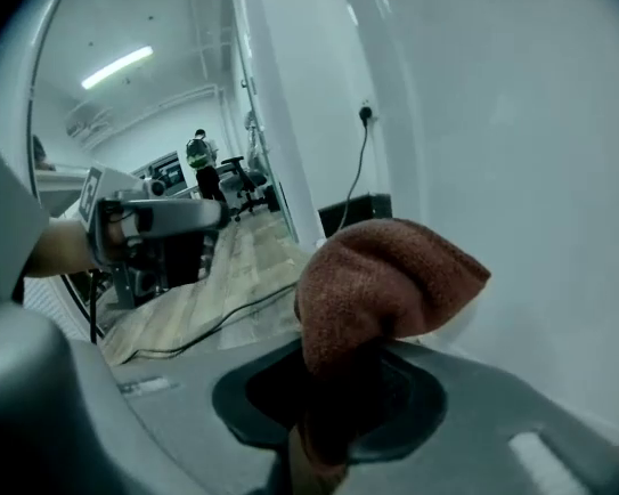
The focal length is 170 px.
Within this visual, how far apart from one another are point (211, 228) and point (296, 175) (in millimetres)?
419

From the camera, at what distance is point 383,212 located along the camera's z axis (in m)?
0.573

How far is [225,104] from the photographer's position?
315.2 centimetres

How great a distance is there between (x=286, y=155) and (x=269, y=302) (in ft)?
1.325

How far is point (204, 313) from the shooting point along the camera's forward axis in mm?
381

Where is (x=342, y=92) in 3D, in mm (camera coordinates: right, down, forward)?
(93, -511, 447)

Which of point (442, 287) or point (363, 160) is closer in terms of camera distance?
point (442, 287)

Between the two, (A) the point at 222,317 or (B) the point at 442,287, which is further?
(A) the point at 222,317

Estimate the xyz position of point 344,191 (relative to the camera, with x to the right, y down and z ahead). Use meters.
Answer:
(0.120, -0.198, 0.573)

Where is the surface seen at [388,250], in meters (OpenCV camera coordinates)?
(0.041, 0.002, 0.083)

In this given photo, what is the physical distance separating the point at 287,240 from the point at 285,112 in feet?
1.489

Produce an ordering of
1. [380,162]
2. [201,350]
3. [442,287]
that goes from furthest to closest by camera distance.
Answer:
1. [380,162]
2. [201,350]
3. [442,287]

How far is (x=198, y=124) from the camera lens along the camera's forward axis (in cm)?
313.9

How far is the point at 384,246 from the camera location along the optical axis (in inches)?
3.32

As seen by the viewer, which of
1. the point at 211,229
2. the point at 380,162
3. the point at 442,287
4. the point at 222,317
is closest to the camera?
the point at 442,287

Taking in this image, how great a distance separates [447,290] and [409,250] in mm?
31

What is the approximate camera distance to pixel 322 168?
0.520 meters

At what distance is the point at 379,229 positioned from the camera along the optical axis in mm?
87

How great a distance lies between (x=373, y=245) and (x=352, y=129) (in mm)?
586

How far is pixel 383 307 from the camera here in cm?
7.7

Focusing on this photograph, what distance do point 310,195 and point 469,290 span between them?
510 millimetres

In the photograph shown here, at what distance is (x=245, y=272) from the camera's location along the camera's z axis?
0.534 meters

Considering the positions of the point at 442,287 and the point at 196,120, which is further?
the point at 196,120
